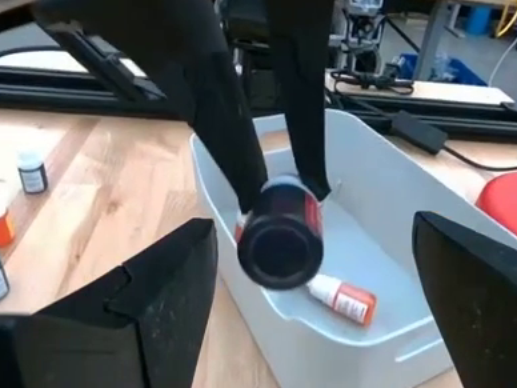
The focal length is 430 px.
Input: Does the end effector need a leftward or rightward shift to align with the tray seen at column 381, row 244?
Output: Right, judging by the image.
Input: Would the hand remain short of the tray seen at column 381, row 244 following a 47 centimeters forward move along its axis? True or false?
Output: false
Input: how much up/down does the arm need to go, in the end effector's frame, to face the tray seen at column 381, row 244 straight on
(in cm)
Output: It's 12.7 centimeters down.
